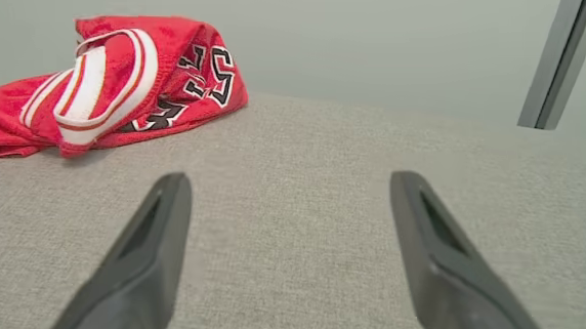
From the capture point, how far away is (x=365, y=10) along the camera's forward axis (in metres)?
0.72

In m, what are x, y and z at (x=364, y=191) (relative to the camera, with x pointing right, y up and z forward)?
(0.048, -0.018, 0.346)

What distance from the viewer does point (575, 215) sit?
343 mm

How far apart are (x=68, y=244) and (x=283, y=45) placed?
53.9 cm

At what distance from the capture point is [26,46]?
81.8 cm

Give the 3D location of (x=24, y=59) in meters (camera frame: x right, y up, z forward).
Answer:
(-0.442, 0.171, 0.831)

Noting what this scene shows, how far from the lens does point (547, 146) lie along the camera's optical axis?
1.469 ft

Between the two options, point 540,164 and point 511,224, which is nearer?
point 511,224

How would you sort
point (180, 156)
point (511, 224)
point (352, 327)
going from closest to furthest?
1. point (352, 327)
2. point (511, 224)
3. point (180, 156)

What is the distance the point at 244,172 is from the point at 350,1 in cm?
44.8

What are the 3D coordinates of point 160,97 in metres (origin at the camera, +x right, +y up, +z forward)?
(-0.106, 0.053, 0.410)

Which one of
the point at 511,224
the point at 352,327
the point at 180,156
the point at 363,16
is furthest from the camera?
the point at 363,16

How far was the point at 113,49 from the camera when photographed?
0.38 m

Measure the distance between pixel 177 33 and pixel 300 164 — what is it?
152 mm

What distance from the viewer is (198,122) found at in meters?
0.41

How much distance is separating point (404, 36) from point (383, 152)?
0.39 m

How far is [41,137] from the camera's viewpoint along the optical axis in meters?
0.36

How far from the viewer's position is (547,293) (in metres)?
0.28

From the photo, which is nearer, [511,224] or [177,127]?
[511,224]

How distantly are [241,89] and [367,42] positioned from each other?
35.3cm

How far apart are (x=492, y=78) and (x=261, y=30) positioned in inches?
13.92

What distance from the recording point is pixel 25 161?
356 millimetres

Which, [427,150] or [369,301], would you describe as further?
[427,150]
